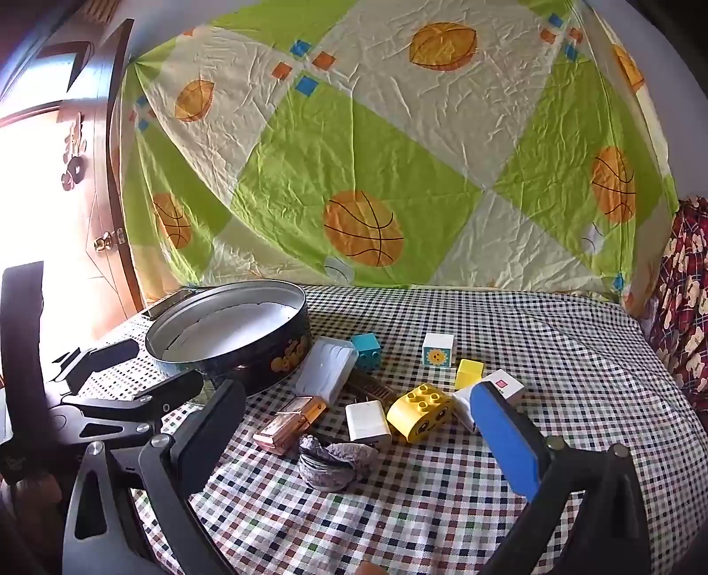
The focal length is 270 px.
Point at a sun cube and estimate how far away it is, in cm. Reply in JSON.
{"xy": [438, 350], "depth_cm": 32.5}
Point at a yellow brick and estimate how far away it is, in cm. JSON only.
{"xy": [421, 412], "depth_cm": 22.5}
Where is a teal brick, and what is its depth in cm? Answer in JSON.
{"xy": [366, 350], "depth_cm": 33.2}
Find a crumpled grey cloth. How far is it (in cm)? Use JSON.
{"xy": [332, 460], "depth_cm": 19.3}
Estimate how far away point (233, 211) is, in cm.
56.1
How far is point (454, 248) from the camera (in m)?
0.496
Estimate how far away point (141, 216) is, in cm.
59.7
